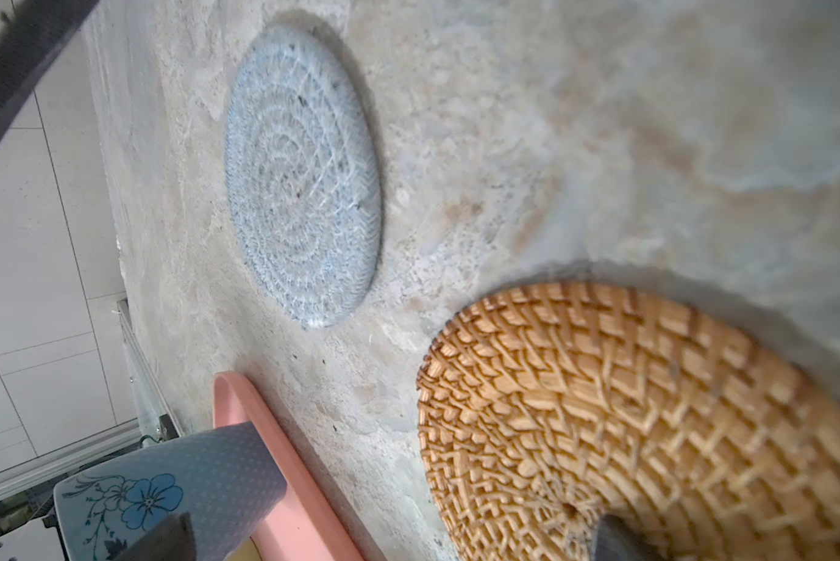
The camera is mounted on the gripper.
hand-cam up/down offset from the tool axis to the woven coaster located at 299,148 (cm; positive means down) ... -6.8
the rattan coaster located at 600,403 approach depth from the gripper tips (cm) ... 0.7
required lateral move for the woven coaster located at 299,148 ... left
the woven coaster located at 299,148 z-depth (cm) ... 14.9
the rattan coaster located at 600,403 left or right of hand ... right
